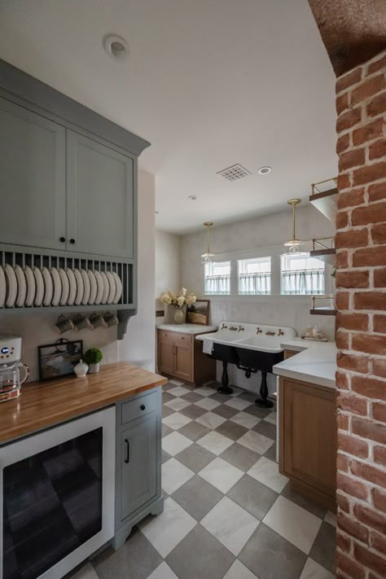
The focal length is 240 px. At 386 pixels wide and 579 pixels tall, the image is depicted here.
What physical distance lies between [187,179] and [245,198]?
79 cm

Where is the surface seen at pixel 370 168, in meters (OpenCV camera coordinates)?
(0.67, -0.45, 0.91)

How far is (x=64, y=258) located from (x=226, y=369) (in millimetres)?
2723

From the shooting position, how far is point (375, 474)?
886 millimetres

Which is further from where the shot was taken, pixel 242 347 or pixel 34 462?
pixel 242 347

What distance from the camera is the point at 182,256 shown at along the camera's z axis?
457 centimetres

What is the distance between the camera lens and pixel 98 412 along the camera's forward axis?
4.23 ft

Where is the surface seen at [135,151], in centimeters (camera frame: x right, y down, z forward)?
(-42, -102, 177)

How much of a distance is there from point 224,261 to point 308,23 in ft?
9.78

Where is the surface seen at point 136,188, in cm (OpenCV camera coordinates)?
(-43, -76, 182)

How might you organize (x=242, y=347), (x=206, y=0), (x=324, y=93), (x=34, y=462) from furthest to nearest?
1. (x=242, y=347)
2. (x=324, y=93)
3. (x=34, y=462)
4. (x=206, y=0)

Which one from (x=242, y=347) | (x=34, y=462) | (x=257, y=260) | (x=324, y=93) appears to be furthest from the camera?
(x=257, y=260)

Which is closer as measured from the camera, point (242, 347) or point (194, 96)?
point (194, 96)

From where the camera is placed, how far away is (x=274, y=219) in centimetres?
333

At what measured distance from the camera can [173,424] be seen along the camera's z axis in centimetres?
259

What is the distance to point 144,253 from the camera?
219 cm

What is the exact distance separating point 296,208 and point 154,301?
2.22m

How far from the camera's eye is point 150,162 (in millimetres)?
2055

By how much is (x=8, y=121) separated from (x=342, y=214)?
1664mm

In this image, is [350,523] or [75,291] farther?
[75,291]

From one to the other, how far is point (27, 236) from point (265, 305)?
290 centimetres

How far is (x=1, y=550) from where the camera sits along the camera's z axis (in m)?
0.97

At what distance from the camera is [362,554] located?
924 mm
